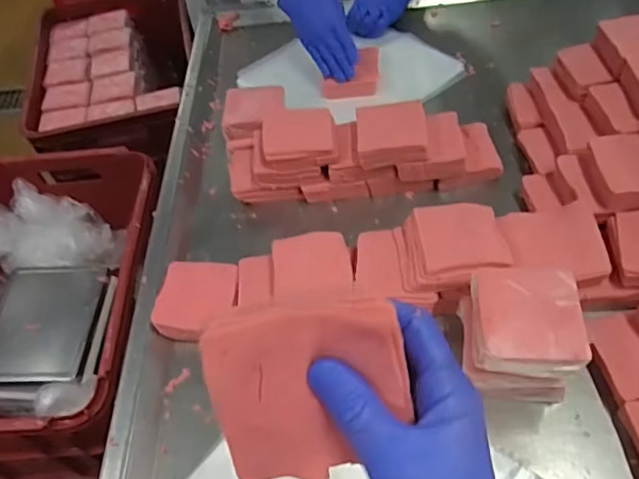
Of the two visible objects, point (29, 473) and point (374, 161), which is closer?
point (374, 161)

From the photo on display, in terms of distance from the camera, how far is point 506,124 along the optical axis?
2.762 feet

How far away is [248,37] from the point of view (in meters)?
1.081

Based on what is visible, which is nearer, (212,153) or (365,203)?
(365,203)

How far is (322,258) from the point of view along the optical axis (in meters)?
0.645

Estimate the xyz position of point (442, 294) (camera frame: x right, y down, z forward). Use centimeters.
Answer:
(13.9, 6.2, 62.2)

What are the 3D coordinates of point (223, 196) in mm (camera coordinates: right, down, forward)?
(-142, -63, 810)

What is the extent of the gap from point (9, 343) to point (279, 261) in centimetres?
53.8

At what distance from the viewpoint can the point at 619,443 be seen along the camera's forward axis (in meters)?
0.538

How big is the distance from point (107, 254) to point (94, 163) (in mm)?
176

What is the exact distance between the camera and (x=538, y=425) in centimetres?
55.9

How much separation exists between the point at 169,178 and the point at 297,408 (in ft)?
2.034

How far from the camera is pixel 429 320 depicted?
0.888 ft

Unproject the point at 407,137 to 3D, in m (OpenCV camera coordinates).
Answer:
(0.114, -0.132, 0.710)

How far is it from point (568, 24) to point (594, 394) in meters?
0.683

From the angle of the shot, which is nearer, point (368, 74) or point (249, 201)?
point (249, 201)

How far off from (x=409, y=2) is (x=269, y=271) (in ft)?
2.264

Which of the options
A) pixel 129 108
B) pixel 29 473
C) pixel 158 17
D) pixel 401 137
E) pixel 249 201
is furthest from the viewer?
pixel 158 17

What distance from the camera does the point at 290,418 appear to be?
0.269 meters

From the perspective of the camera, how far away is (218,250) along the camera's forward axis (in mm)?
743

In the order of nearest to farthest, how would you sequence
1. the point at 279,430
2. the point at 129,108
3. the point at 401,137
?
the point at 279,430 < the point at 401,137 < the point at 129,108

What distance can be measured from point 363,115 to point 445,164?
13.1cm

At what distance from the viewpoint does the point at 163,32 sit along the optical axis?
5.289ft
